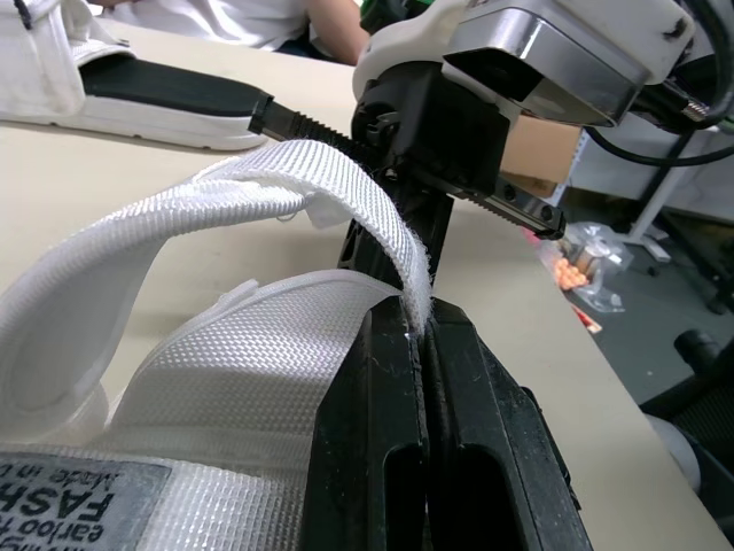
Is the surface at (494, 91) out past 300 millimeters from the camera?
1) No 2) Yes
1
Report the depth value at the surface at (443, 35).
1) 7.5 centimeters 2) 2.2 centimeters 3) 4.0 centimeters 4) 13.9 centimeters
4
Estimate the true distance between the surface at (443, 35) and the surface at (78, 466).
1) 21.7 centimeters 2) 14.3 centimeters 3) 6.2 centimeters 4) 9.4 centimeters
2
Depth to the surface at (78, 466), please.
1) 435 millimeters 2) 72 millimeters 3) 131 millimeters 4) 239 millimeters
2
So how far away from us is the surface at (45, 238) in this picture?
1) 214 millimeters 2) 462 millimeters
1
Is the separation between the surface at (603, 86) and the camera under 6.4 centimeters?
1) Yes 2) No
2
